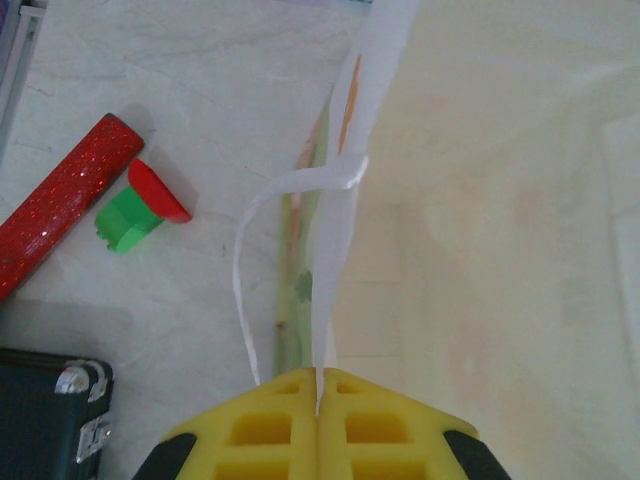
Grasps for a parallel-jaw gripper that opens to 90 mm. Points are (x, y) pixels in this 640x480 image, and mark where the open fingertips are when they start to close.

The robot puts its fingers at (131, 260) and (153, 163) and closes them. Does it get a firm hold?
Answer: Yes

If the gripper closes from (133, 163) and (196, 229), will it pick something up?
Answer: No

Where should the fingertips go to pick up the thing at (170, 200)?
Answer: [[115, 258], [165, 170]]

